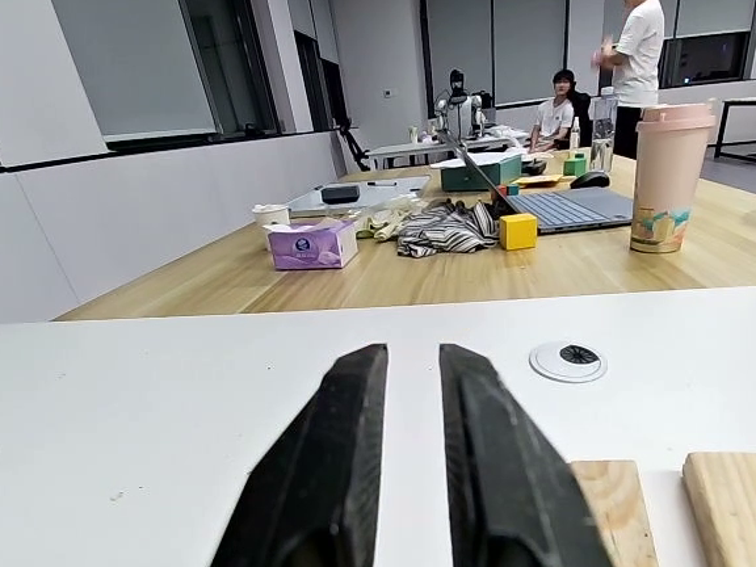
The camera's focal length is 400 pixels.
(1) What is the maximum extent of the cup at pixel 675,131 in centimeters?
Solution: Maybe 17.4 cm.
(2) Where along the depth axis is the cup at pixel 675,131, counting from the camera in centimeters?
Solution: 46.5 cm, roughly.
